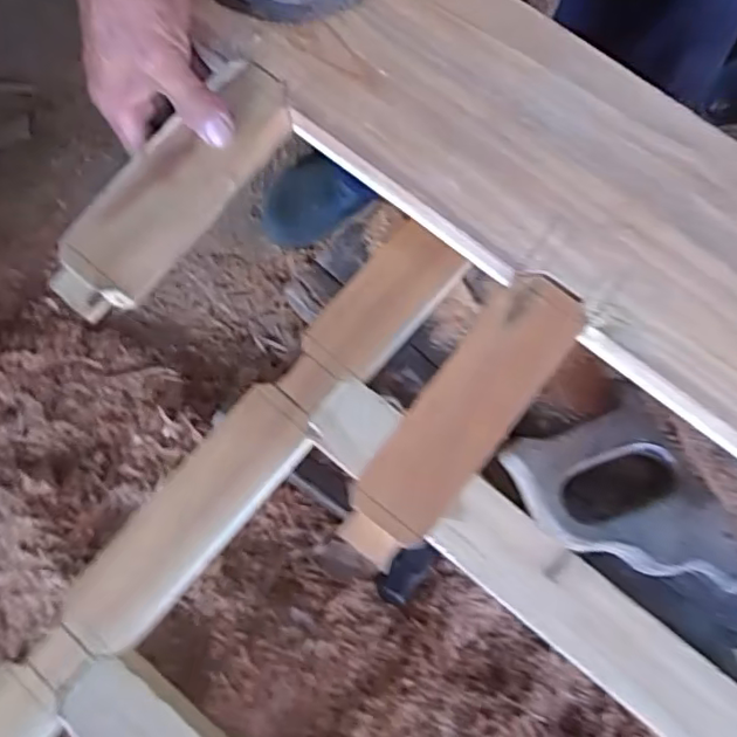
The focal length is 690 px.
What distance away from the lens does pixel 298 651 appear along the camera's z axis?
0.730 m

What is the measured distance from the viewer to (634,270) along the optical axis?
1.334ft

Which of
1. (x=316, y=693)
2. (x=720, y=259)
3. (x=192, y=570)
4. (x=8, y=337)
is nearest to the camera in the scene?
(x=720, y=259)

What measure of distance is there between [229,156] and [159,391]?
506 mm

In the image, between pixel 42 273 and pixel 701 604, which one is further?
pixel 42 273

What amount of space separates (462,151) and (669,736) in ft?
1.242

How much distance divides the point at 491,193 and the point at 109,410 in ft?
2.021

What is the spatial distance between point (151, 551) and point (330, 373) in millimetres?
161

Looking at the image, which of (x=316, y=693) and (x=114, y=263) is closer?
(x=114, y=263)

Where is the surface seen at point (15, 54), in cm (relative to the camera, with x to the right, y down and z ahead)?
(-56.0, -49.9, 110.0)

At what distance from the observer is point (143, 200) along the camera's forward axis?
41.9cm

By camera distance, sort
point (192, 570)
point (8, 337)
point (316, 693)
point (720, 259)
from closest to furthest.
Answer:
point (720, 259), point (192, 570), point (316, 693), point (8, 337)

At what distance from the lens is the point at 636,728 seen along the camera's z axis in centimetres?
79.5

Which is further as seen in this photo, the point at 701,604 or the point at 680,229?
the point at 701,604

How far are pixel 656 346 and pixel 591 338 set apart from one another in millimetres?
36

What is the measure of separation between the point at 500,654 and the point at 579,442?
465mm

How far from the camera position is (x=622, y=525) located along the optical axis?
0.428 m

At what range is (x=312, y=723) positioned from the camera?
69.5 centimetres

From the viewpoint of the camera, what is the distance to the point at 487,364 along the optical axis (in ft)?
1.272

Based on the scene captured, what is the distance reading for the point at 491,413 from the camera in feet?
1.258

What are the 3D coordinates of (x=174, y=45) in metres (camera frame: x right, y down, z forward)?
(-0.110, -0.184, 0.394)

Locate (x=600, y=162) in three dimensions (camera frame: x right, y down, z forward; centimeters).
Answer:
(14.2, -12.6, 42.3)

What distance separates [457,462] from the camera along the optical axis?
0.383m
